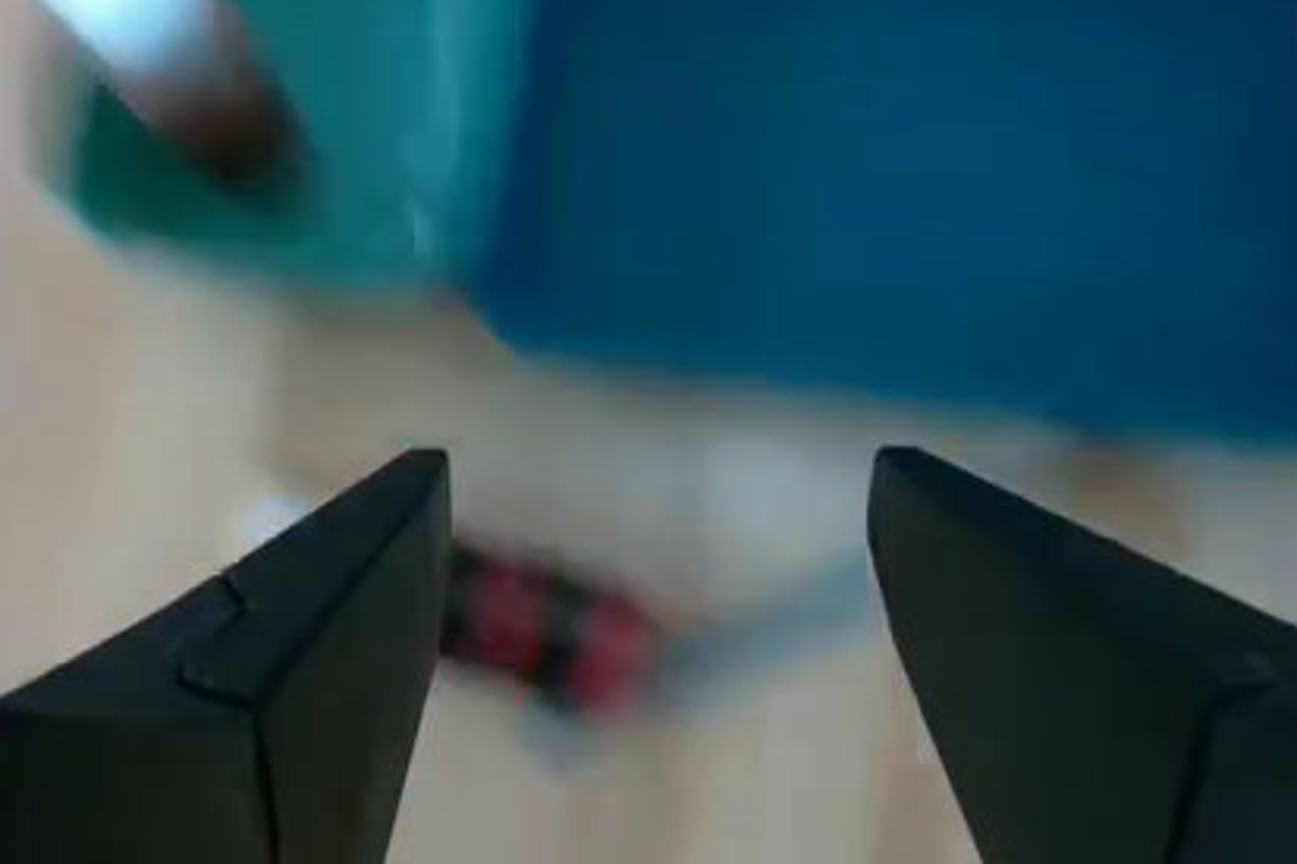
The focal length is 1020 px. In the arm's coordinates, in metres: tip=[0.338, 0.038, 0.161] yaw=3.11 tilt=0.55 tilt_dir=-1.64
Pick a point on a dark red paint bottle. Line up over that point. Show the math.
Dark red paint bottle: at (551, 629)
Going straight down, the gripper lands at: (599, 503)
Error right in the image: about -0.013 m
Error up in the image: about -0.030 m
Image right, in the arm's axes = (cos(yaw), sin(yaw)) = (cos(3.11), sin(3.11)) = (-1.000, 0.032)
Image up, in the arm's axes = (-sin(yaw), cos(yaw)) = (-0.032, -1.000)
Move = error right * image right + error up * image up = -0.013 * (-1.000, 0.032) + (-0.030) * (-0.032, -1.000) = (0.014, 0.030) m
Target = tip + move = (0.338, 0.038) + (0.014, 0.030) = (0.352, 0.068) m
Length of the move = sqrt(0.014^2 + 0.030^2) = 0.033 m
Lined up to begin with (within 0.02 m)? 0.033 >= 0.02, so no
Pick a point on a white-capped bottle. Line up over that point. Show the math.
White-capped bottle: at (158, 32)
Going straight down, the gripper lands at: (599, 503)
Error right in the image: about -0.094 m
Error up in the image: about 0.094 m
Image right, in the arm's axes = (cos(yaw), sin(yaw)) = (cos(3.11), sin(3.11)) = (-1.000, 0.032)
Image up, in the arm's axes = (-sin(yaw), cos(yaw)) = (-0.032, -1.000)
Move = error right * image right + error up * image up = -0.094 * (-1.000, 0.032) + 0.094 * (-0.032, -1.000) = (0.091, -0.097) m
Target = tip + move = (0.338, 0.038) + (0.091, -0.097) = (0.429, -0.059) m
Length of the move = sqrt(0.091^2 + (-0.097)^2) = 0.133 m
Lined up to begin with (within 0.02 m)? 0.133 >= 0.02, so no
